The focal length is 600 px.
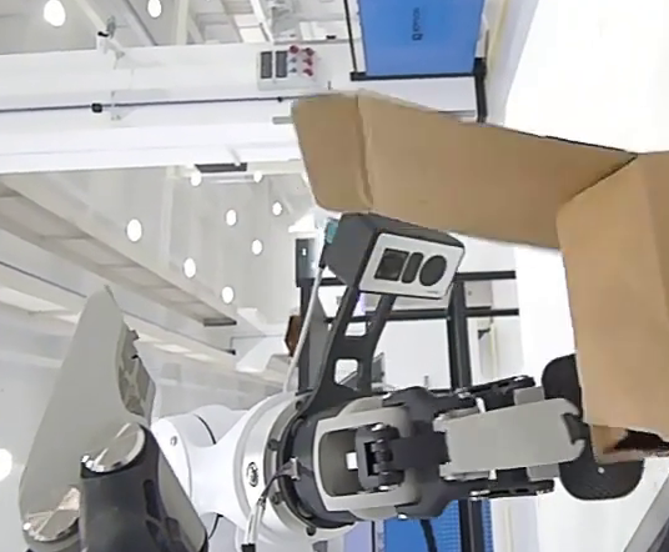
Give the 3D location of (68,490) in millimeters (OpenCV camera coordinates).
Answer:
(-37, 29, 92)

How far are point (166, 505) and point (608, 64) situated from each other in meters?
0.410

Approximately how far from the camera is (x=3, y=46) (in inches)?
172.46

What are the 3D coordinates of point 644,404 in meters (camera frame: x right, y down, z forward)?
(0.078, 0.033, 0.145)

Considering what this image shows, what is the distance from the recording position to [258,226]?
20.285 feet

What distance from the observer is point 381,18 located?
348.4 cm

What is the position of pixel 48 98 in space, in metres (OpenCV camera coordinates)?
(-1.717, -1.071, 3.853)

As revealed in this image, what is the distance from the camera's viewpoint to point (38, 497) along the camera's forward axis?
9.2 cm

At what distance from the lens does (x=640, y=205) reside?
0.467 feet

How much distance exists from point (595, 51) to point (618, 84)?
0.055 meters

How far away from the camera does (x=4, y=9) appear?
4379 mm

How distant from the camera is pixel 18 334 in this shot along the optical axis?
188.70 inches

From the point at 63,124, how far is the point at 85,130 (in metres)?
0.125

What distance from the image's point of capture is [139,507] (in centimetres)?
7.9

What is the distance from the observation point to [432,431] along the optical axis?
23.8 centimetres

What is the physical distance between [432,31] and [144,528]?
12.545 ft
